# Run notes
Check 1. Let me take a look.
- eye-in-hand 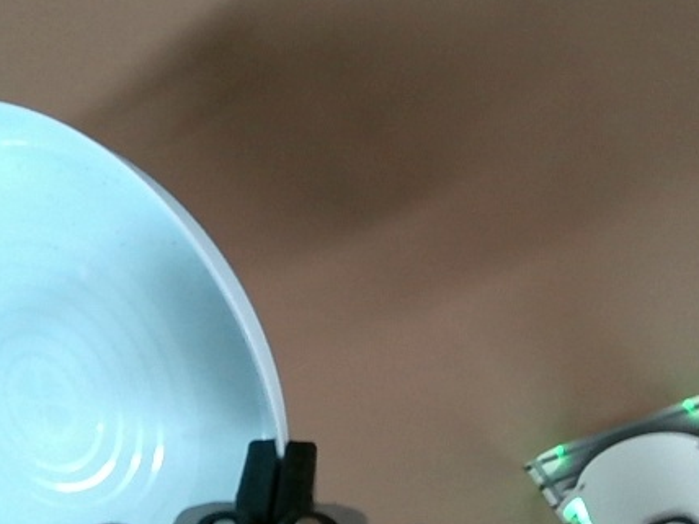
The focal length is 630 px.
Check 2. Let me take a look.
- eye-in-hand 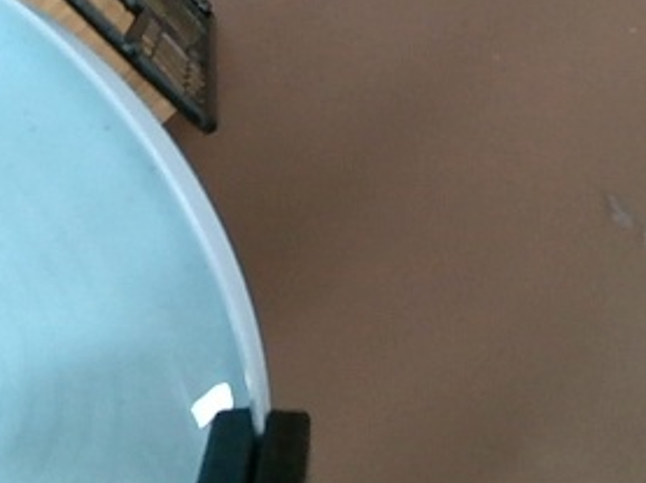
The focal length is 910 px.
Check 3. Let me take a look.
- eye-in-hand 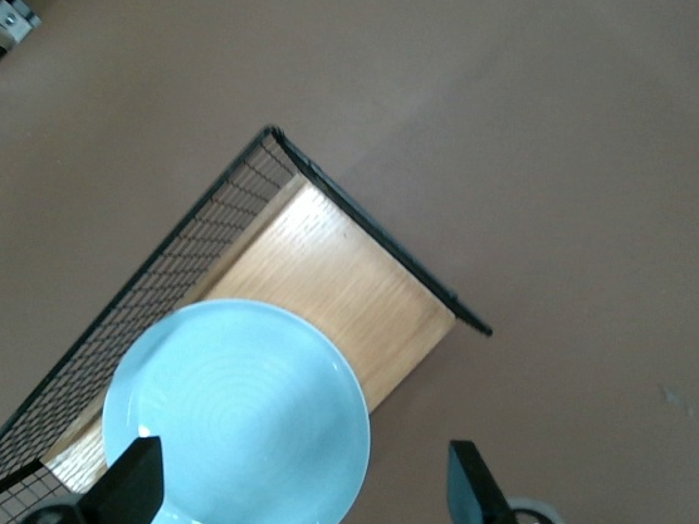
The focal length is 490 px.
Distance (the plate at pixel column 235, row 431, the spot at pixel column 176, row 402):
4.6 cm
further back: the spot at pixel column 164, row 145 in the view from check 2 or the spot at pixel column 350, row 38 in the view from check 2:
the spot at pixel column 350, row 38 in the view from check 2
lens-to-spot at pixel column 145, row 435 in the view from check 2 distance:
19.2 cm
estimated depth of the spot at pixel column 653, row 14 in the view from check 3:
48.0 cm
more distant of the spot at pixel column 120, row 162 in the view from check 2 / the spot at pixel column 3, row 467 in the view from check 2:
the spot at pixel column 3, row 467 in the view from check 2
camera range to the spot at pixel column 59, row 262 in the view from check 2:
18.7 cm
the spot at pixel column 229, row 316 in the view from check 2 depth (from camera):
16.3 cm
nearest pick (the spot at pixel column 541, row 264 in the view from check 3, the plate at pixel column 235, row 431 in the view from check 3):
the plate at pixel column 235, row 431 in the view from check 3
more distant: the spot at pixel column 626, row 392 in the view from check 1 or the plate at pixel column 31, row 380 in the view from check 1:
the spot at pixel column 626, row 392 in the view from check 1
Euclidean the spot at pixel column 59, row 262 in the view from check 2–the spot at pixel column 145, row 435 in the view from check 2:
4.0 cm
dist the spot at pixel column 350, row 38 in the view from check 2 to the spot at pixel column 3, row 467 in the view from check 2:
31.2 cm
